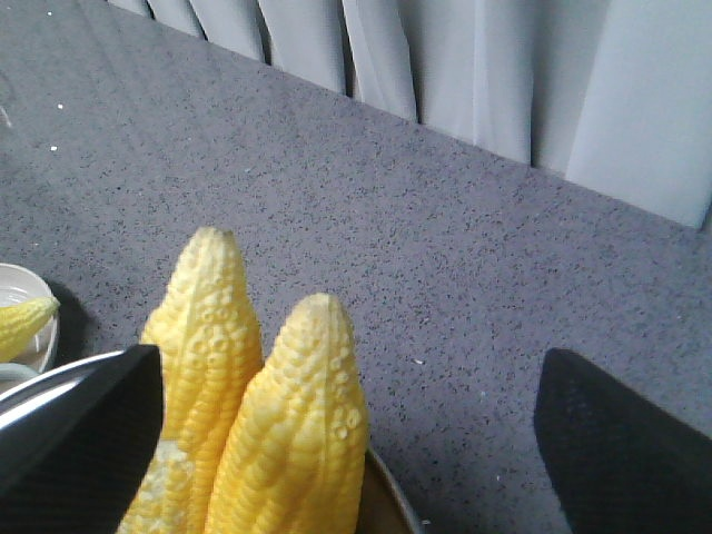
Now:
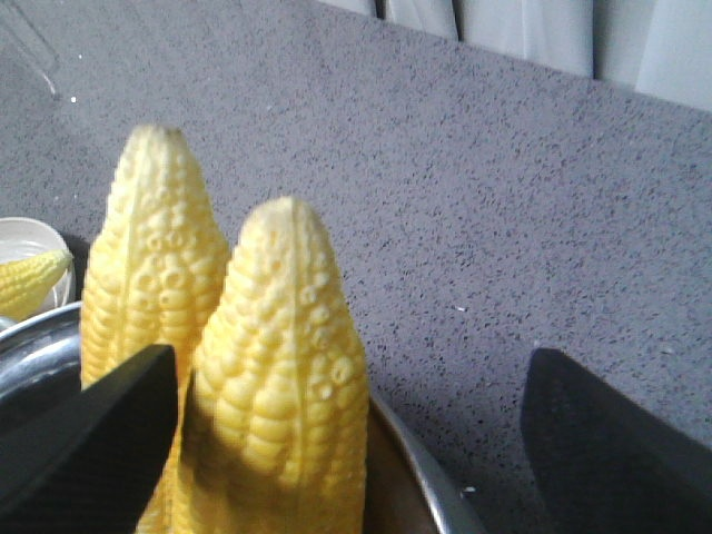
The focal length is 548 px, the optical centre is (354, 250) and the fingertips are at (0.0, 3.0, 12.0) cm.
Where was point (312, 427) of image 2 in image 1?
[332, 460]
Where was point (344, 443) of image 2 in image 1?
[351, 473]
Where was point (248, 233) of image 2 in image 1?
[296, 318]
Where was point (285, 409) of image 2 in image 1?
[314, 446]
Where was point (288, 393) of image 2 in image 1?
[318, 434]
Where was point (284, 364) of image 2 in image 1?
[316, 413]
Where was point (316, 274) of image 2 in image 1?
[341, 348]
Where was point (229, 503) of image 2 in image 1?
[265, 516]
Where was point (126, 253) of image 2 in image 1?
[185, 323]
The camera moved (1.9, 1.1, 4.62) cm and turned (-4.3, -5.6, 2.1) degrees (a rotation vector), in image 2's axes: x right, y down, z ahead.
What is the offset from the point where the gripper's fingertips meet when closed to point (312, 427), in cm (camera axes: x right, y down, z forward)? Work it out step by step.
In image 1: (332, 460)
Lens distortion: small
Without the rotation = (332, 460) rotated by (4.3, 5.6, -2.1) degrees = (392, 414)
Shift in x = 392 - 312 = 80 px
Pixels from centre = 392 - 354 = 38 px
Depth = (focal length · move right - pixels from centre · move ahead) / shift = (548 · 1.9 - 38 · 4.62) / 80 = (1041.2 - 175.56) / 80 = 865.64 / 80 = 10.8 cm
Right of the camera = (x - centre x) · depth / focal length = (312 - 354) · 10.8 / 548 = -0.8 cm
Down from the camera = (y - centre y) · depth / focal length = (427 - 250) · 10.8 / 548 = 3.5 cm
Offset = (right, down, depth) - fingertips = (-0.8, 3.5, 10.8) - (0.0, 3.0, 12.0) = (-0.8, 0.5, -1.2) cm
Would the fingertips close on that exact spot? yes
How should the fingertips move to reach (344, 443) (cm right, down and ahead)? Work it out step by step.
In image 1: (351, 473)
Lens distortion: small
Without the rotation = (351, 473) rotated by (4.3, 5.6, -2.1) degrees = (411, 426)
Shift in x = 411 - 344 = 67 px
Pixels from centre = 411 - 354 = 57 px
Depth = (focal length · move right - pixels from centre · move ahead) / shift = (548 · 1.9 - 57 · 4.62) / 67 = (1041.2 - 263.34) / 67 = 777.86 / 67 = 11.6 cm
Right of the camera = (x - centre x) · depth / focal length = (344 - 354) · 11.6 / 548 = -0.2 cm
Down from the camera = (y - centre y) · depth / focal length = (443 - 250) · 11.6 / 548 = 4.1 cm
Offset = (right, down, depth) - fingertips = (-0.2, 4.1, 11.6) - (0.0, 3.0, 12.0) = (-0.2, 1.1, -0.4) cm
Would the fingertips close on that exact spot? yes
